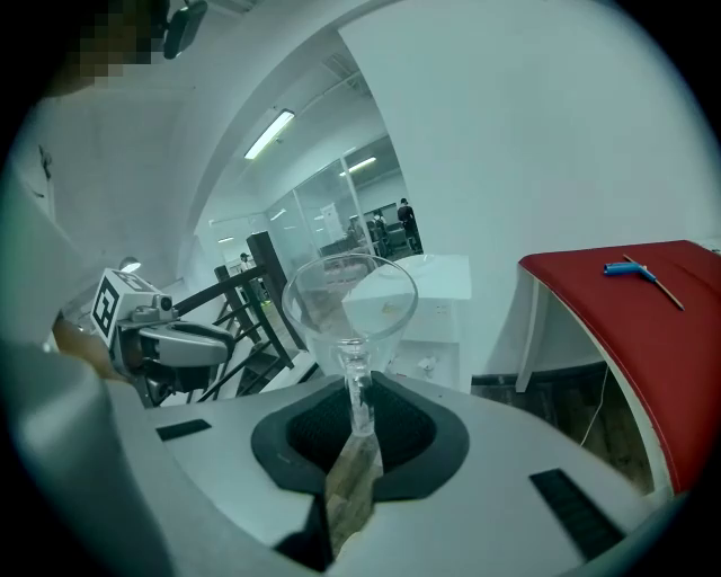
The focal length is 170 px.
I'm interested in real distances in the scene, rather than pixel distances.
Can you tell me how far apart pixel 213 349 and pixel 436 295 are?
0.32 metres

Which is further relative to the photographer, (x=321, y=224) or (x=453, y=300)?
(x=321, y=224)

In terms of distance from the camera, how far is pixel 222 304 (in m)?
1.84

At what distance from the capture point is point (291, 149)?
7.316ft

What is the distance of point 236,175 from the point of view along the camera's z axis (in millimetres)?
2379

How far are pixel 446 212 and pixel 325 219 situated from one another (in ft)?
8.72

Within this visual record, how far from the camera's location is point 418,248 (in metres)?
4.24

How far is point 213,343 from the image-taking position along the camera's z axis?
13.2cm

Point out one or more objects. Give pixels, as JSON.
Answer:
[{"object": "railing", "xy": [242, 303]}, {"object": "red worktop", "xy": [642, 328]}, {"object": "cup", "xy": [349, 303]}, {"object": "water dispenser", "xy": [434, 303]}, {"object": "blue pen", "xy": [625, 267]}]

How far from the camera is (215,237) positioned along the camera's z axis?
96.81 inches

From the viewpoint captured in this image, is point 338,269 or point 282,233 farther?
point 282,233

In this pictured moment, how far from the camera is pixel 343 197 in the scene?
2584 mm

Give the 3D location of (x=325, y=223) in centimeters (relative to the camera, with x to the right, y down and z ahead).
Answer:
(-72.7, -118.4, 288.0)

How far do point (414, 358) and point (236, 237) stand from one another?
3.84 m

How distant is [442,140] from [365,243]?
2.34 m

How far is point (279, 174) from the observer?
2521mm

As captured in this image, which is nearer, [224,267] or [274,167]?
[224,267]

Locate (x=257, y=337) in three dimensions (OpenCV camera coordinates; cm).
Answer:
(-147.7, 64.6, 205.3)
